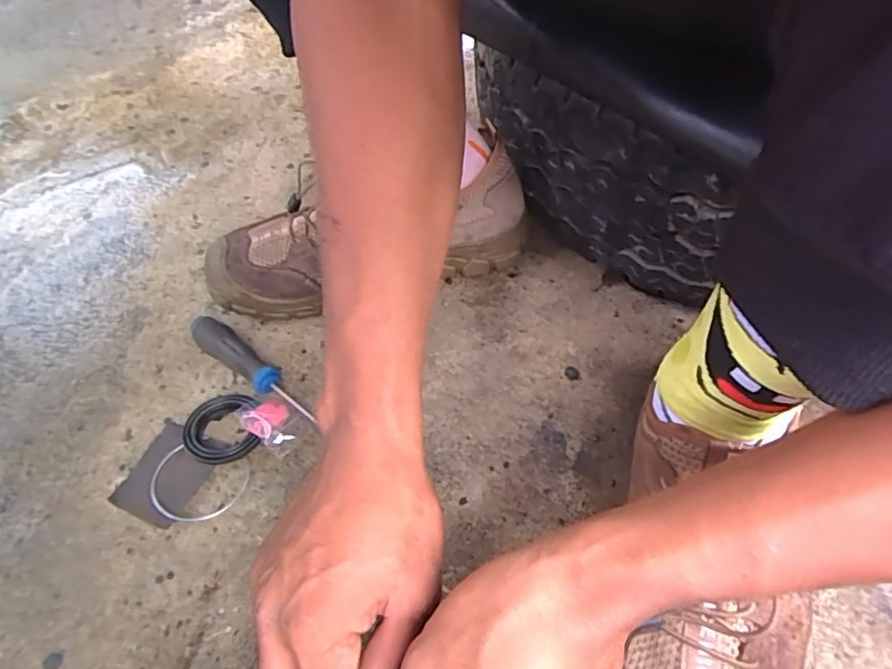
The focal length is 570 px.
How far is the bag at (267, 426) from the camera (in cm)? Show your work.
Endpoints: (238, 411), (290, 450)
True span ≈ 5.0 cm
Span in pixels = sqrt((290 - 238)^2 + (450 - 411)^2) = 65 px
Depth = focal length * true span / span in pixels = 570 * 5.0 / 65 = 43.8 cm
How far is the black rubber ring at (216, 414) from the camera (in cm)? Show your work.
Endpoints: (182, 439), (261, 440)
True span ≈ 6.0 cm
Span in pixels = sqrt((261 - 182)^2 + (440 - 439)^2) = 79 px
Depth = focal length * true span / span in pixels = 570 * 6.0 / 79 = 43.3 cm
